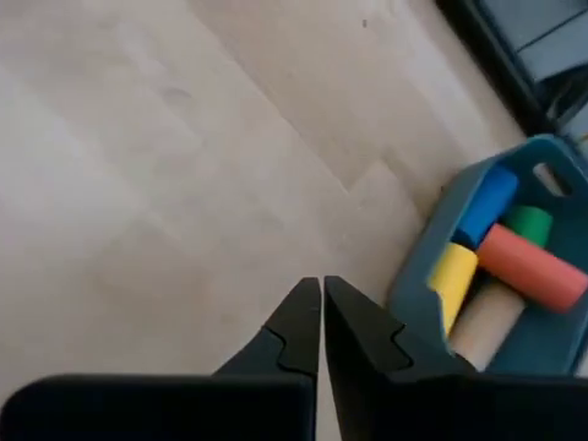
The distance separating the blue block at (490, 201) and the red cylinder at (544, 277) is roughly 6.2 cm.
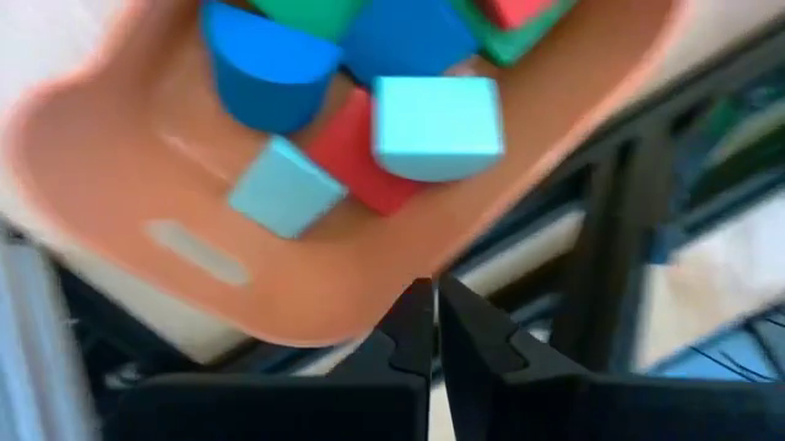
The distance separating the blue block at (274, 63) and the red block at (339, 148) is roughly 3.3 cm.
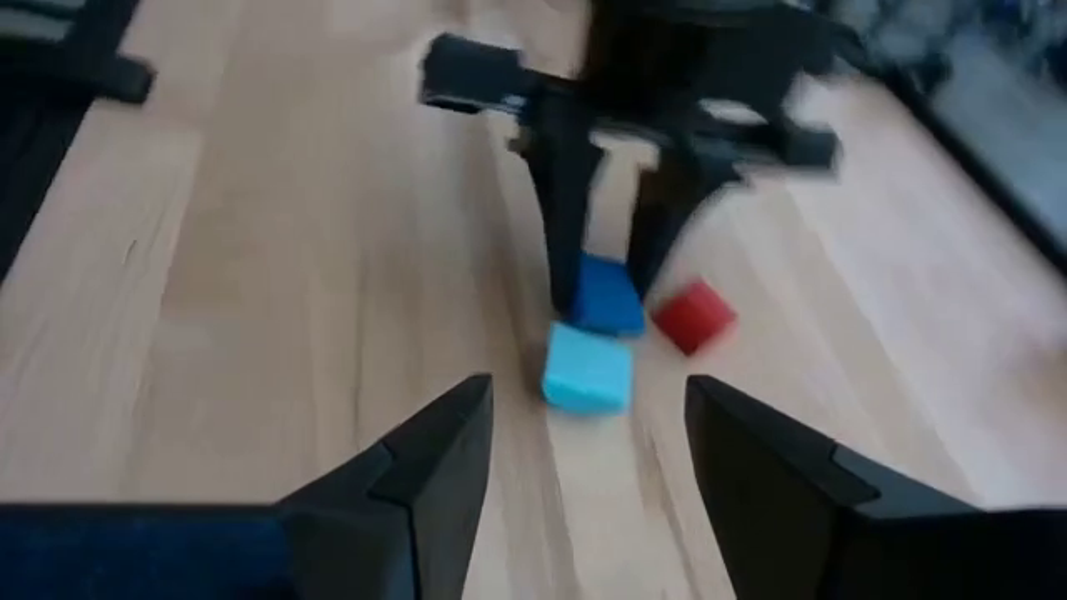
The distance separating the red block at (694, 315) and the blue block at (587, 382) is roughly 7.8 cm.
